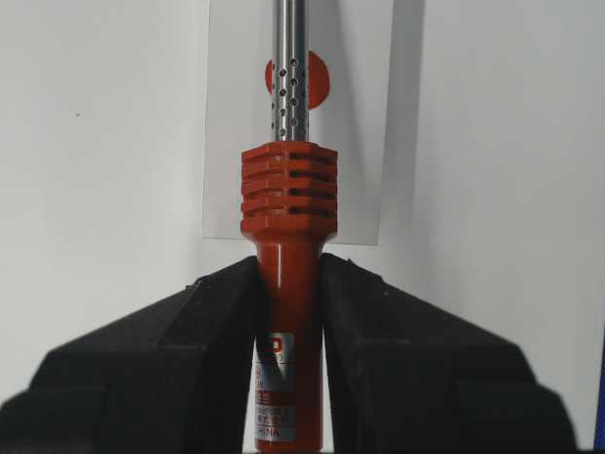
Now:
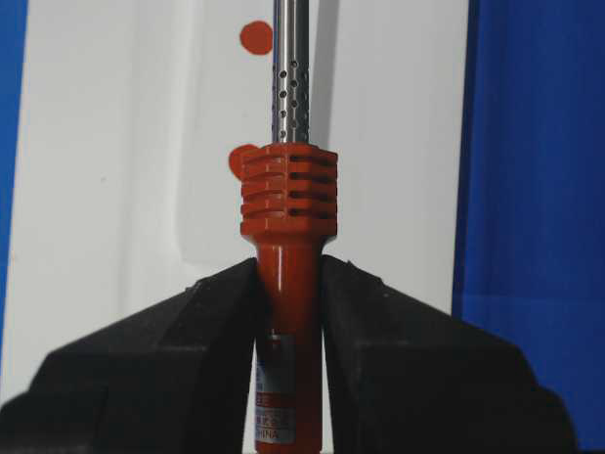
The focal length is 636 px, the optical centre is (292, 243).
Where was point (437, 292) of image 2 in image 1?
[576, 252]
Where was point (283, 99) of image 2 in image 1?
moved
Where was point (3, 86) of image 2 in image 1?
out of view
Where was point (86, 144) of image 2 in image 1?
[43, 55]
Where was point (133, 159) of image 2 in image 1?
[114, 75]
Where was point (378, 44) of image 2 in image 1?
out of view
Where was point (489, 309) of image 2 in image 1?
out of view
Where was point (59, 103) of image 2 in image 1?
out of view
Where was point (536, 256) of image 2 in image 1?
out of view
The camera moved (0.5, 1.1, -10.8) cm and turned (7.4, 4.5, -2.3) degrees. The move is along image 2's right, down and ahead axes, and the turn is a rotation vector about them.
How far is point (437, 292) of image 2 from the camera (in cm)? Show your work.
Same point in image 1: (576, 252)
Lens distortion: small
Without the rotation = (576, 252) rotated by (-7.4, -4.5, 2.3) degrees = (519, 343)
Disparity in x = 519 − 437 = 82 px
Pixels from centre = 519 − 292 = 227 px
Depth = (focal length × move right − pixels from centre × move ahead) ÷ disparity = (636 × 0.5 − 227 × (-10.8)) ÷ 82 = (318 − (-2451.6)) ÷ 82 = 2769.6 ÷ 82 = 33.8 cm
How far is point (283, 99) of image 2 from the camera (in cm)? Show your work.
Same point in image 1: it moved, so can't triangulate
Depth by eye ≈ 15.7 cm
